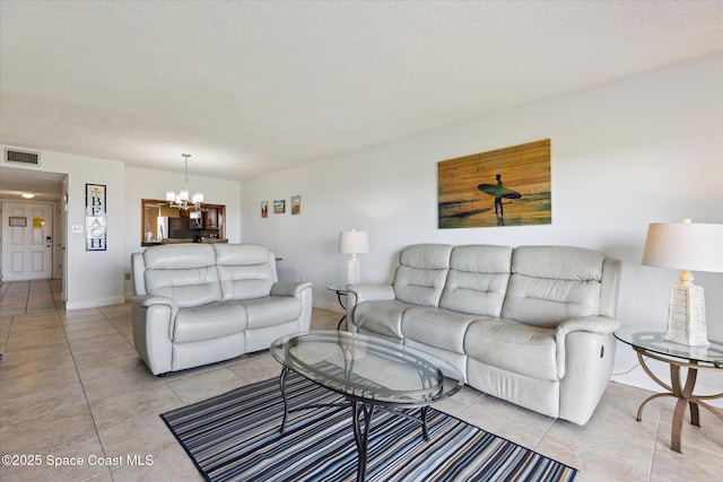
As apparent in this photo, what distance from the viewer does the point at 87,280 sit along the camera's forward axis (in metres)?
5.18

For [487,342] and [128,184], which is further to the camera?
[128,184]

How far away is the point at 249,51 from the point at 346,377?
7.12 feet

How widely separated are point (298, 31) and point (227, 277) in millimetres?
2440

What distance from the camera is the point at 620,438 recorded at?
1843 mm

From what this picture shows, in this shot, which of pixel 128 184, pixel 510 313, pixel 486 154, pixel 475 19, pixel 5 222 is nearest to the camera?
pixel 475 19

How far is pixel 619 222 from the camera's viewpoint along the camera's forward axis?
2.61 meters

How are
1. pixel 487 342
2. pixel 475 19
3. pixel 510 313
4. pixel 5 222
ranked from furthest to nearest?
pixel 5 222
pixel 510 313
pixel 487 342
pixel 475 19

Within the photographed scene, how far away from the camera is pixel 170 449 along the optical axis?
1.70 m

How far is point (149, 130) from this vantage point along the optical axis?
3.86 meters

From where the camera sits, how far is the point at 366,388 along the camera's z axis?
59.0 inches

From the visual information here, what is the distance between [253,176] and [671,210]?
20.7 ft

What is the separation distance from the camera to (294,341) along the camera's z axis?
226 cm

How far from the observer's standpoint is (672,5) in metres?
1.77

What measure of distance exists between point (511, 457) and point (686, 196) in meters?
2.19

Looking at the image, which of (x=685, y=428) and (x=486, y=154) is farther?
(x=486, y=154)

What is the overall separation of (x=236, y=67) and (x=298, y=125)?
130 centimetres

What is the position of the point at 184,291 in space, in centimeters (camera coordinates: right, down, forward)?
(-165, 48, 310)

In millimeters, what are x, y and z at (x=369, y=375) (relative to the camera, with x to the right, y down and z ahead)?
(47, 748, 1843)

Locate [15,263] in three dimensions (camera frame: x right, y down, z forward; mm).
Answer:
(-8687, 567, 8312)

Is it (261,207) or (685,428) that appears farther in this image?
(261,207)

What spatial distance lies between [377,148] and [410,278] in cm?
191

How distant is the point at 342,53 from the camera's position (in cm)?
226
